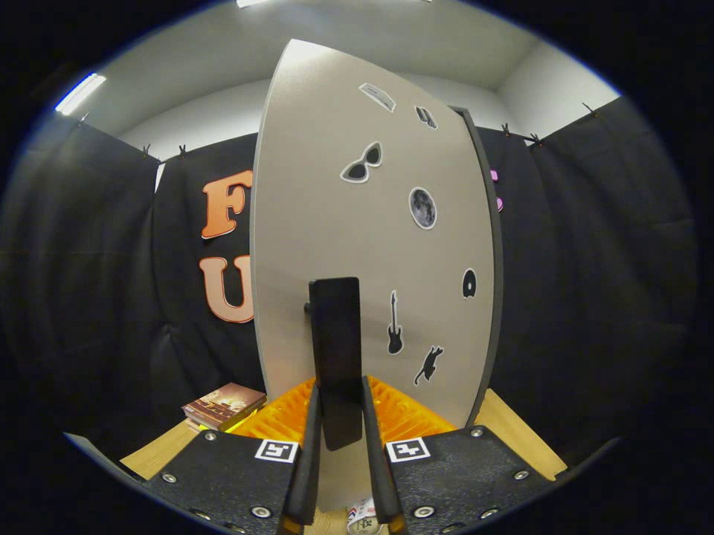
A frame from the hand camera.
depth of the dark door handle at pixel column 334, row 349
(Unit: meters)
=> roughly 0.14 m
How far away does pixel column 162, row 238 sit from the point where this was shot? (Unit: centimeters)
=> roughly 81 cm
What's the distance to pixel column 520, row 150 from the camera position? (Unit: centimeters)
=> roughly 80 cm
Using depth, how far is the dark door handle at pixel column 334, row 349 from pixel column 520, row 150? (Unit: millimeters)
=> roughly 1221 mm
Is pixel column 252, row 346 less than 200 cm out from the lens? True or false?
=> true
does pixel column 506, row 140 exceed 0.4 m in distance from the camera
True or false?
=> true
